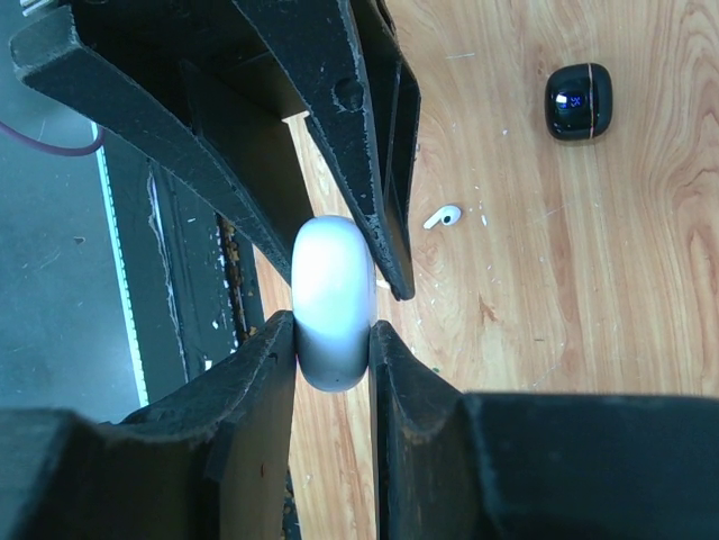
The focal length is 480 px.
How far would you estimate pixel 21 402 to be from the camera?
1.838 feet

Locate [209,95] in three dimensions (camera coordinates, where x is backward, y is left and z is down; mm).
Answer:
(-137, 43, -50)

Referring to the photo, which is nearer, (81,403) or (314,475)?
(314,475)

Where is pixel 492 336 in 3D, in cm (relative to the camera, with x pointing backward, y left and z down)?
(-39.9, -11.0, 5.5)

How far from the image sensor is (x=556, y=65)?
1.199ft

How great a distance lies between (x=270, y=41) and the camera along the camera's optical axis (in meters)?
0.104

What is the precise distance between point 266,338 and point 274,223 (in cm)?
4.5

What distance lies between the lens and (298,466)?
463 millimetres

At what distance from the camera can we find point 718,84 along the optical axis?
33.7 cm

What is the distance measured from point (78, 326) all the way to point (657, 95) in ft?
1.922

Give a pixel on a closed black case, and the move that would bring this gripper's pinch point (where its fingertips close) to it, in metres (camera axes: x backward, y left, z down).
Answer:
(578, 101), offset (-0.194, -0.164, -0.137)

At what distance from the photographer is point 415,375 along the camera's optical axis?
0.312 feet

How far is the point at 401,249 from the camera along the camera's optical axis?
0.165m

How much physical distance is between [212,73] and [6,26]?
550mm

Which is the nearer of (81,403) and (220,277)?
(220,277)

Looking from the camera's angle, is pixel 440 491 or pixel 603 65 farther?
pixel 603 65

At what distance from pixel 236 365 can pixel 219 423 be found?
35mm

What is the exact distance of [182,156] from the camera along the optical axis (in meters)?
0.133
